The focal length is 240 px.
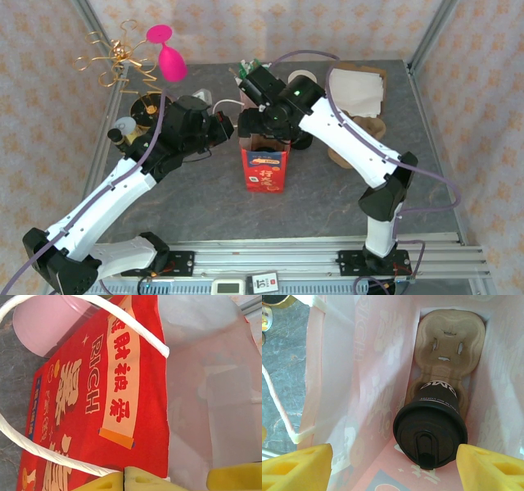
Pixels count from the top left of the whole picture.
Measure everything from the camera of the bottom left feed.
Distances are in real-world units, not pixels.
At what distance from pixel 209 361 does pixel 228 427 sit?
0.07 metres

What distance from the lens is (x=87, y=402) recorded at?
17.3cm

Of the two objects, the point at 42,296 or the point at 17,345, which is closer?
the point at 42,296

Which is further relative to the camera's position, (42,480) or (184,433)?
(184,433)

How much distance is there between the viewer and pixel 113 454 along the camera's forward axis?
133mm

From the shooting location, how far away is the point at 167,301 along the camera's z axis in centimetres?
19.1

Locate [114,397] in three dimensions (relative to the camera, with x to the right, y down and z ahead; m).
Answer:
(-0.010, 0.003, 0.146)

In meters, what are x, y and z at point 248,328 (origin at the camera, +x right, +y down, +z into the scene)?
(0.101, -0.055, 0.208)

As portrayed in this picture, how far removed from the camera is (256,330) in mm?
791

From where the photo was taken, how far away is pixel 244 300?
0.79 meters

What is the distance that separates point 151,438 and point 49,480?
0.14 metres

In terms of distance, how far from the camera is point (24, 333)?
0.33 metres

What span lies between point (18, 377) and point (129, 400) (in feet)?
0.85

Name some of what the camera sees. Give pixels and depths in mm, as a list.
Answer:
- pink cup [50, 311]: 274 mm
- bag [91, 415]: 163 mm

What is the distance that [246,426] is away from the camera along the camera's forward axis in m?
0.20

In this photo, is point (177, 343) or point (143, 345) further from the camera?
point (177, 343)

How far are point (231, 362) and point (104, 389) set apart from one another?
129mm

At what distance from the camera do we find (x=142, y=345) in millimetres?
136
